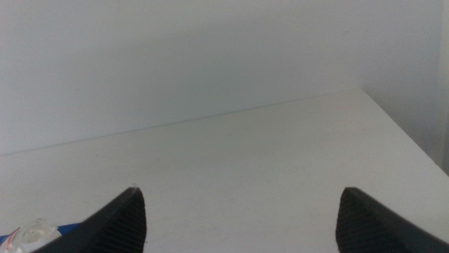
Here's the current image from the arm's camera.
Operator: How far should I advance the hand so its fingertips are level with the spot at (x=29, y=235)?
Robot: Estimated 214 mm.
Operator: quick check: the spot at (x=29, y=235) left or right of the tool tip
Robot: The answer is left.
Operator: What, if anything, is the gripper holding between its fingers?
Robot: Nothing
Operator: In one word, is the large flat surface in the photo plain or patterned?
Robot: Plain
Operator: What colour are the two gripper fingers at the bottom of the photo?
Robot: Black
